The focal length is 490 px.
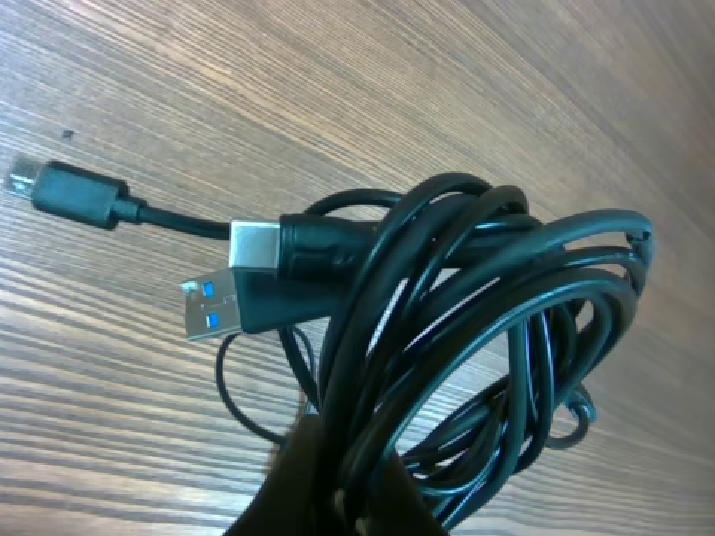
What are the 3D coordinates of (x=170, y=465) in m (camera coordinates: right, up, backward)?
(-0.109, -0.115, -0.277)

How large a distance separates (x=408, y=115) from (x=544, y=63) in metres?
0.154

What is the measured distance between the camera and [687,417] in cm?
60.0

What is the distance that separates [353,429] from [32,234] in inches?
8.77

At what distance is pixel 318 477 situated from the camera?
0.234ft

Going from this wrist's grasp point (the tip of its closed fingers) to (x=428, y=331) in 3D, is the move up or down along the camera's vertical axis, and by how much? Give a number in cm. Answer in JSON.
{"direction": "up", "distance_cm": 2.3}

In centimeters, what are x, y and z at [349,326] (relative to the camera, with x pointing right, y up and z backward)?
(-0.1, -1.0, -8.5)

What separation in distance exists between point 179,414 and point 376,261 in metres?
0.234

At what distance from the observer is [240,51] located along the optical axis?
0.277m

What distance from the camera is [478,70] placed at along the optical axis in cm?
37.3

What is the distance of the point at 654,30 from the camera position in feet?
1.606

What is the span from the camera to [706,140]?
1.850ft

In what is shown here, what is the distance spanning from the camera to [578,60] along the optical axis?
1.421ft

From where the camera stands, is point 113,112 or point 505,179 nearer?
point 113,112

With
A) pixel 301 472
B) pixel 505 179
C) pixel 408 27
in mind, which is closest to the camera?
pixel 301 472

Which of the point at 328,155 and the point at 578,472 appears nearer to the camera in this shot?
the point at 328,155

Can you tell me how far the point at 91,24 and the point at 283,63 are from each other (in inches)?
4.10

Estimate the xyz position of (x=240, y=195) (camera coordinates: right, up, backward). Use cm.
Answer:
(-6.9, 4.3, -28.5)

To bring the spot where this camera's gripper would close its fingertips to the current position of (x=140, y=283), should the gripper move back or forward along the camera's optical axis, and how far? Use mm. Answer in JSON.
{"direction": "forward", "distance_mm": 165}

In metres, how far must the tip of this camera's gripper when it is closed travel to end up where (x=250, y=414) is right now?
0.223

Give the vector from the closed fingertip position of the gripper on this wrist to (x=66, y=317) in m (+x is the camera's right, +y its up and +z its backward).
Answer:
(-0.146, 0.008, -0.148)

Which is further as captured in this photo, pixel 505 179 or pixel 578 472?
pixel 578 472

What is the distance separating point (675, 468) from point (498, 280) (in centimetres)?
66.9

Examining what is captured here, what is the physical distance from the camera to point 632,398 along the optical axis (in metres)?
0.529

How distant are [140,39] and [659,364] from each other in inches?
23.35

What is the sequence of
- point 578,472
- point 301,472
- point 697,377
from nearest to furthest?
1. point 301,472
2. point 578,472
3. point 697,377

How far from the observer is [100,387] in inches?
10.00
